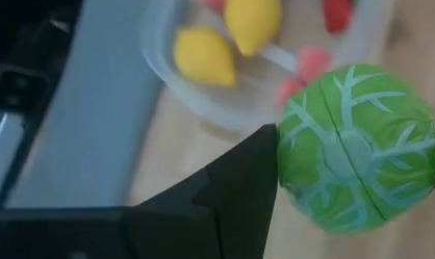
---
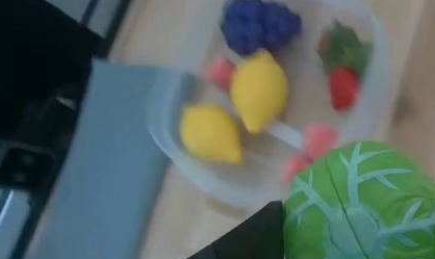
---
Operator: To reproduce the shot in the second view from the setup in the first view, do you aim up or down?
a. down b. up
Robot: b. up
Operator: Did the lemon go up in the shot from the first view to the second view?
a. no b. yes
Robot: a. no
